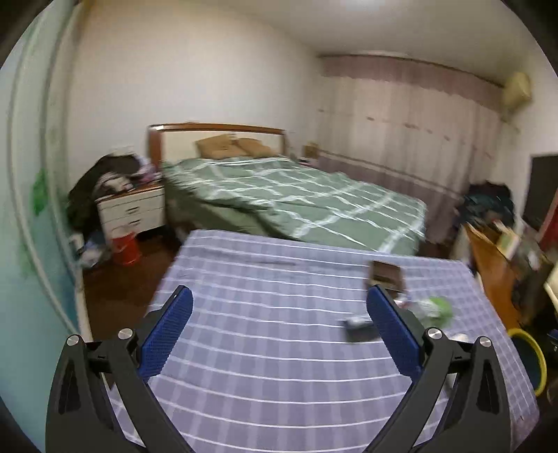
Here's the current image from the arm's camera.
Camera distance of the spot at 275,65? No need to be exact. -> Estimated at 91 in.
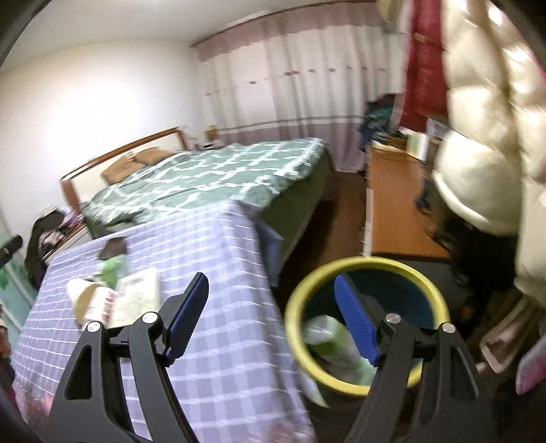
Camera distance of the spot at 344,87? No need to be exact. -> Estimated at 85 in.
